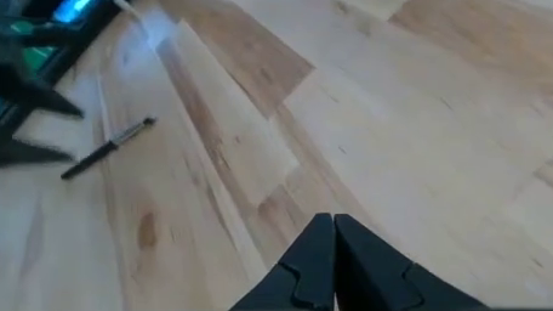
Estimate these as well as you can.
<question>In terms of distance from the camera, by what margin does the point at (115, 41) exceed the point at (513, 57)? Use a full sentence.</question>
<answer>The front-to-back separation from the point at (513, 57) back to the point at (115, 41) is 36.8cm.</answer>
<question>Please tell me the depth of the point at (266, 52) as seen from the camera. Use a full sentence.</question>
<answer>From the lens, the point at (266, 52) is about 28.0cm away.</answer>
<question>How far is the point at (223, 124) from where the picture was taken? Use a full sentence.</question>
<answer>As far as I can tell, the point at (223, 124) is 26.9cm from the camera.</answer>
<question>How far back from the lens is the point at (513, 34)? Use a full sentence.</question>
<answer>Measured from the camera, the point at (513, 34) is 16.2cm away.</answer>
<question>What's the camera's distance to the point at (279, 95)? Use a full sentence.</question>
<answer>The distance from the camera to the point at (279, 95) comes out to 24.5cm.</answer>
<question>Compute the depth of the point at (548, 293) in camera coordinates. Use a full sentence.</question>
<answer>The estimated depth of the point at (548, 293) from the camera is 11.2cm.</answer>
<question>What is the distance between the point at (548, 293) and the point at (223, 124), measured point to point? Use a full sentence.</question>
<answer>Measured point to point, the point at (548, 293) and the point at (223, 124) are 20.5cm apart.</answer>
